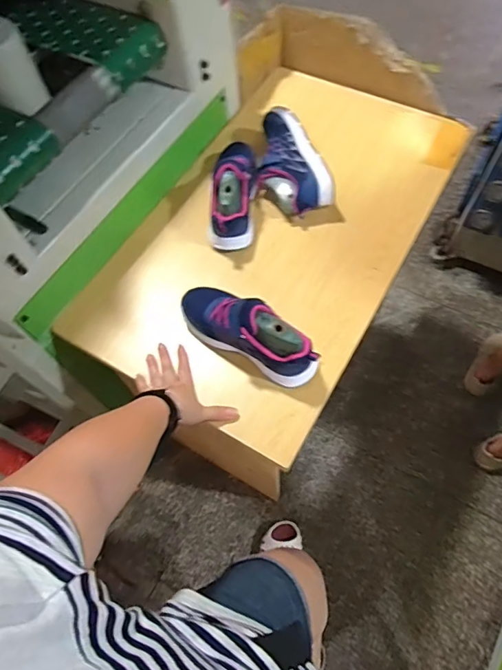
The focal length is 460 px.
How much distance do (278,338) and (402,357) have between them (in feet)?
3.482

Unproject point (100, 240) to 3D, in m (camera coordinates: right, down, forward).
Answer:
(-0.264, -0.166, 0.800)

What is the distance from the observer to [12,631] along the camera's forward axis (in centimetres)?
20.3

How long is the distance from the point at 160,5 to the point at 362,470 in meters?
1.235

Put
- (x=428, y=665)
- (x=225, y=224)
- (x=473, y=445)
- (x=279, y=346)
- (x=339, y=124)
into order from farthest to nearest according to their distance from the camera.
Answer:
(x=473, y=445) → (x=428, y=665) → (x=339, y=124) → (x=225, y=224) → (x=279, y=346)

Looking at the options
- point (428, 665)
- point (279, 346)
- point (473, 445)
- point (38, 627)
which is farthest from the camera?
point (473, 445)

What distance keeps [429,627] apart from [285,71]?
1.433m

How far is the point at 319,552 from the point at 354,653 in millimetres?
243

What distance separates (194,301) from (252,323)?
0.143 metres

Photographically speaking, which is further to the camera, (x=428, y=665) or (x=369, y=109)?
(x=428, y=665)

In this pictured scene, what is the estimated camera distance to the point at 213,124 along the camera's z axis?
3.153 feet

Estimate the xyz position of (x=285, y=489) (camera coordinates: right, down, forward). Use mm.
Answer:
(104, 463, 1366)

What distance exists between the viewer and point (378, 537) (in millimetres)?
1286

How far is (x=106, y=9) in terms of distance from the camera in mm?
785

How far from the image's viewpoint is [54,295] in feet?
2.478

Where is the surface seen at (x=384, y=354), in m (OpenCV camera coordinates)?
(0.441, 0.065, 1.502)

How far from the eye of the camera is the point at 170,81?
2.687ft

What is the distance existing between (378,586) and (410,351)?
0.760 meters

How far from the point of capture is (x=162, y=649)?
26.3 cm

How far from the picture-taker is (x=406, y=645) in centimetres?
116.3

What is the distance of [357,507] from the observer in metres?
1.329

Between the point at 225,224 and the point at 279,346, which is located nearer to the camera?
the point at 279,346

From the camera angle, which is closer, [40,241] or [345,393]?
[40,241]
